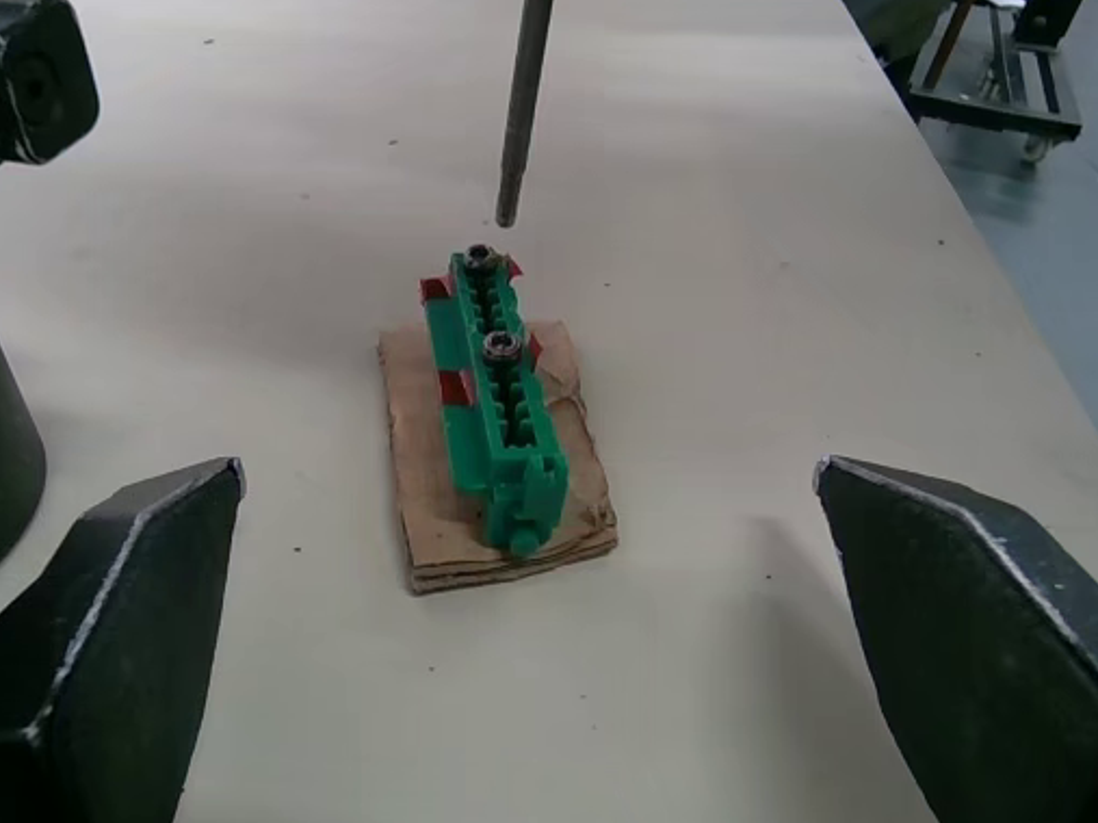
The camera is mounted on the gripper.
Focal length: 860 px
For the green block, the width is 0.5 inches.
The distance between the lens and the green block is 3.9 inches.
